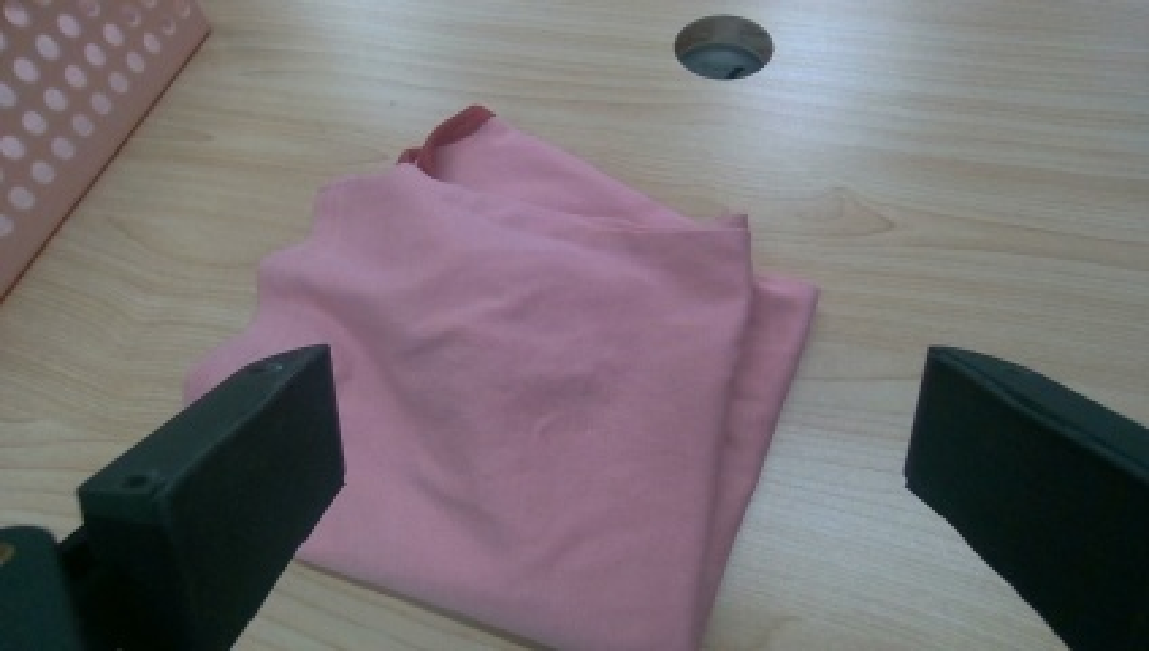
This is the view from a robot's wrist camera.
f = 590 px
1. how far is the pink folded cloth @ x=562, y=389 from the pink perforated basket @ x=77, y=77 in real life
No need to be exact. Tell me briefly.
roughly 11 inches
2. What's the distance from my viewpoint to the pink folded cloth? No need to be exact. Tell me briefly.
Estimated at 8 inches.
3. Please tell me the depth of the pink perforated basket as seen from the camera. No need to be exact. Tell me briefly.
11 inches or so.
